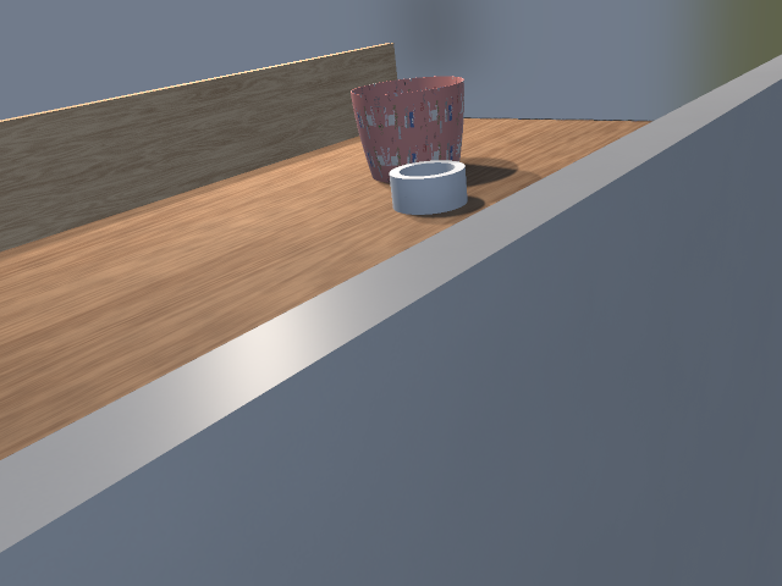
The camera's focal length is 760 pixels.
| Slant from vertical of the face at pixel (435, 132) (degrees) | 8 |
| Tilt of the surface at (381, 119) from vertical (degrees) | 5 |
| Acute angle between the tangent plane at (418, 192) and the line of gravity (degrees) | 0 |
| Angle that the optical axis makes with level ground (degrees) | 22 |
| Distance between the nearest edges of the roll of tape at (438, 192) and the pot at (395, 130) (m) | 0.071 |
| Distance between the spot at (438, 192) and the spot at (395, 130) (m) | 0.187 |
